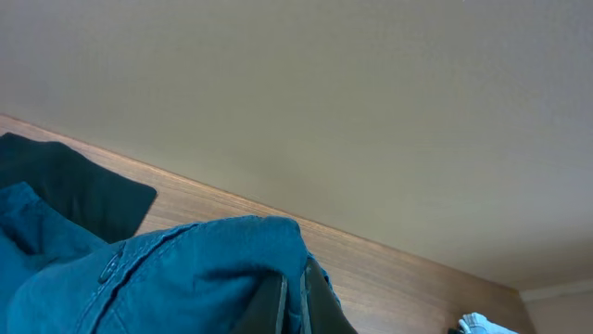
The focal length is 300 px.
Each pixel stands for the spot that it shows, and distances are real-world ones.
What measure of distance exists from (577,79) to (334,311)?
488 mm

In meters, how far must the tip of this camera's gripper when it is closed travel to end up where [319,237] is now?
0.620

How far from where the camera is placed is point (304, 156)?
54.1 centimetres

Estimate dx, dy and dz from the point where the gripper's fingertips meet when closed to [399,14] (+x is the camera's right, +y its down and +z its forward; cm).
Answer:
(11.7, -20.6, 24.2)

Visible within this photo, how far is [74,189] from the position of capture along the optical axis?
500 millimetres

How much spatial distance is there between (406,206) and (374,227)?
0.108 metres

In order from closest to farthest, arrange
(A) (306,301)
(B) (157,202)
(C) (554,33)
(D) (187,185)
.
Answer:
(A) (306,301), (C) (554,33), (B) (157,202), (D) (187,185)

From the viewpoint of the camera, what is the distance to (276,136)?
51.0 centimetres

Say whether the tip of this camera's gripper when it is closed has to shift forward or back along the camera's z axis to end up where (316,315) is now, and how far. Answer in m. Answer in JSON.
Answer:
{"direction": "back", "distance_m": 0.034}

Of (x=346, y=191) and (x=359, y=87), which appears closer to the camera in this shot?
(x=359, y=87)

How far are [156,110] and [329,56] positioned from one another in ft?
0.959

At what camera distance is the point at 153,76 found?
1.426ft

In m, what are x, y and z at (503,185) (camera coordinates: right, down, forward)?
(0.384, 0.032, 0.555)

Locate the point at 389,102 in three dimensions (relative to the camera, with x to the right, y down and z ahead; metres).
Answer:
(0.133, -0.094, 0.433)

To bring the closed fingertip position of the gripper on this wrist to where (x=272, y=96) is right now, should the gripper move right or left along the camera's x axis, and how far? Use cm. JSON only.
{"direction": "left", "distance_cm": 3.5}

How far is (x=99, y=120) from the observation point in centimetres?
51.3

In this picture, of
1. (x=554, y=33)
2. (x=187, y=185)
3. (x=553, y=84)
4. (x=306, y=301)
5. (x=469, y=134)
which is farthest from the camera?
(x=187, y=185)

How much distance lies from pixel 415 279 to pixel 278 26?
2.261 ft

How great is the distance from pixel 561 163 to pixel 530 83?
20.4 centimetres

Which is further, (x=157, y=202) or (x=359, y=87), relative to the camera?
(x=157, y=202)

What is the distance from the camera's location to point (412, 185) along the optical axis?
57.9 centimetres

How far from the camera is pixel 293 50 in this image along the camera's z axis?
0.384 meters

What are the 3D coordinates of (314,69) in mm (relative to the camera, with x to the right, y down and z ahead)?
(23, -132, 403)

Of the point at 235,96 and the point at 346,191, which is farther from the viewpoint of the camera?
the point at 346,191

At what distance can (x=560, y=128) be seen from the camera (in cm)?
44.0

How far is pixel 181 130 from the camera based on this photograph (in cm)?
51.7

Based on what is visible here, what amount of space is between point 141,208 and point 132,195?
0.097 feet
